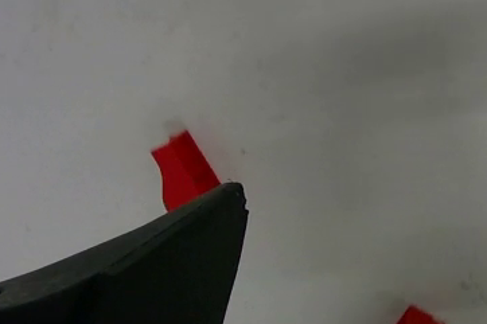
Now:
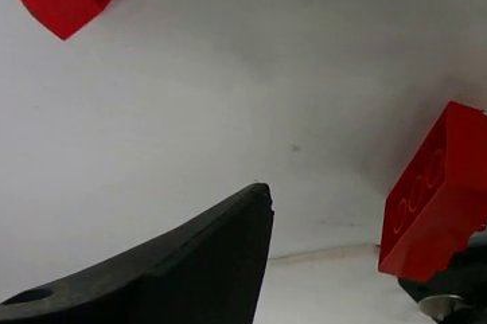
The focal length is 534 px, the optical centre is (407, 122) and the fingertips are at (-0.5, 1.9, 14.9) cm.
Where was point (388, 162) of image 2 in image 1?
out of view
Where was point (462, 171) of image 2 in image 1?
out of view
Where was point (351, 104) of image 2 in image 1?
[341, 298]
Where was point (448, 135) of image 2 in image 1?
out of view
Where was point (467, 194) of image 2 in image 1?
out of view
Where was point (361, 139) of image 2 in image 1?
out of view
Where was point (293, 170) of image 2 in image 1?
out of view
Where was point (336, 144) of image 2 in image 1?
out of view
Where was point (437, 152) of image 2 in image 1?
out of view
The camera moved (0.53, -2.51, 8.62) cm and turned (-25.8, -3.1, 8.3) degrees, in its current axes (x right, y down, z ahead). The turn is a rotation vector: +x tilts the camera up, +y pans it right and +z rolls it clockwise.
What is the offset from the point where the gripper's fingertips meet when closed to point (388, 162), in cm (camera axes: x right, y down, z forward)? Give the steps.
Same point in image 1: out of view, so can't triangulate
Estimated depth ≈ 19.6 cm
Right of the camera = (x - centre x) * depth / focal length = (388 - 407) * 19.6 / 534 = -0.7 cm
Down from the camera = (y - centre y) * depth / focal length = (162 - 122) * 19.6 / 534 = 1.5 cm
From the fingertips = (right, down, depth) - fingertips = (-0.7, 1.5, 19.6) - (-0.5, 1.9, 14.9) = (-0.2, -0.4, 4.7) cm
Between the fingers? no
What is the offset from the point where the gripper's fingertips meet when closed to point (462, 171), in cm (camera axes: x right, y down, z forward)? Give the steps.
Same point in image 1: out of view, so can't triangulate
Estimated depth ≈ 15.3 cm
Right of the camera = (x - centre x) * depth / focal length = (462 - 407) * 15.3 / 534 = 1.6 cm
Down from the camera = (y - centre y) * depth / focal length = (171 - 122) * 15.3 / 534 = 1.4 cm
From the fingertips = (right, down, depth) - fingertips = (1.6, 1.4, 15.3) - (-0.5, 1.9, 14.9) = (2.1, -0.5, 0.4) cm
Between the fingers? maybe
